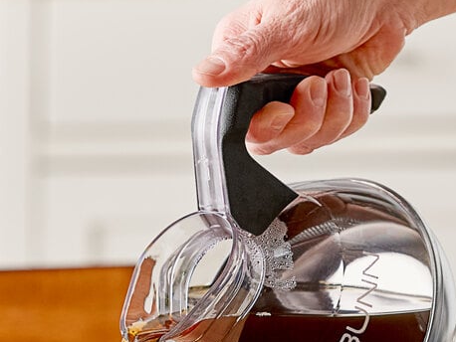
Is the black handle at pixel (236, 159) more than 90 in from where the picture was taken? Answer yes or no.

No.

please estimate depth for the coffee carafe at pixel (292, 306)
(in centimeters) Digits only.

100.4

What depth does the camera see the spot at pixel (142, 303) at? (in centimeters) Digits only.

94.7

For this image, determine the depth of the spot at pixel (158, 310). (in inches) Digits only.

37.5

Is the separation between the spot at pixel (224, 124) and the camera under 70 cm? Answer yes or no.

No.

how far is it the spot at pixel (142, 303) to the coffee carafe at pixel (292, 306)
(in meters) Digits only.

0.098

